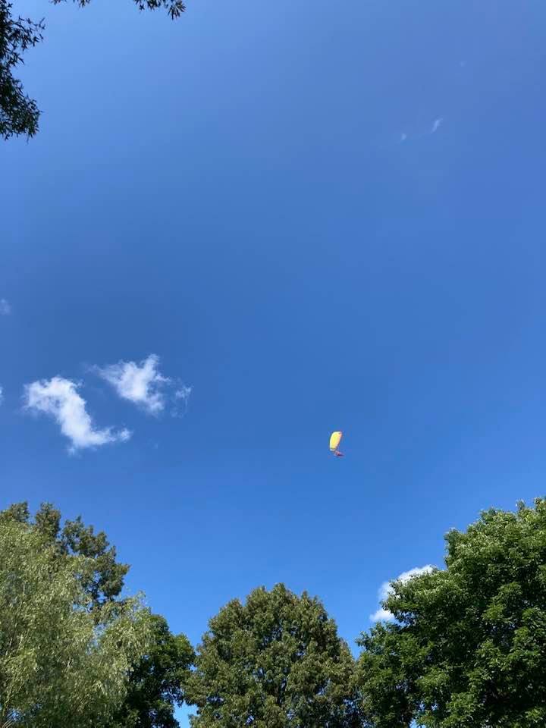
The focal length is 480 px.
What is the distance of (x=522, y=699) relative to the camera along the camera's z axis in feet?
56.8

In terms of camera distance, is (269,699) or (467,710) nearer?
(467,710)

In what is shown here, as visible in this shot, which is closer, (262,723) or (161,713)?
(262,723)

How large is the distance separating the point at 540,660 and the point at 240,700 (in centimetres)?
2050

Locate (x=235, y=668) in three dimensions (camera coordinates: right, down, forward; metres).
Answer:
(-2.46, 19.94, 31.53)

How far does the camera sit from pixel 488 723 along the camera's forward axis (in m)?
17.5

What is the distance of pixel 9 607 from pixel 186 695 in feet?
63.0

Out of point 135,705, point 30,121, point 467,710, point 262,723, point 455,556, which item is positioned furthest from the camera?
point 135,705

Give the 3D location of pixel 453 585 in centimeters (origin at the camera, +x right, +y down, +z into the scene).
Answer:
(725, 890, 1939)

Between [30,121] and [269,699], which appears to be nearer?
[30,121]

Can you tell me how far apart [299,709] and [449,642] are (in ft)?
51.2

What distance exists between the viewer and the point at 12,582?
19859 mm

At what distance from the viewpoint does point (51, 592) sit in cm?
1994

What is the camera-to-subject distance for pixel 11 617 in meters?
18.8

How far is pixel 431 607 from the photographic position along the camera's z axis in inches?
812

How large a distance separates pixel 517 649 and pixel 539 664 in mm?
771

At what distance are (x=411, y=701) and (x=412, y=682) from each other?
0.73 metres

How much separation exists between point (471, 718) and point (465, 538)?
742 centimetres

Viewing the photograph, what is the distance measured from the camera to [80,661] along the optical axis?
19266mm

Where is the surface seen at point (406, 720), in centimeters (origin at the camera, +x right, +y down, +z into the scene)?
(647, 1724, 2327)

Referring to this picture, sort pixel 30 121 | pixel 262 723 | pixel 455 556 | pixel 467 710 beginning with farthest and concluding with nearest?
pixel 262 723
pixel 455 556
pixel 467 710
pixel 30 121

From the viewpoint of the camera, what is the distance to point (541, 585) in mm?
17422

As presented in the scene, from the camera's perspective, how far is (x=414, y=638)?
22344 millimetres
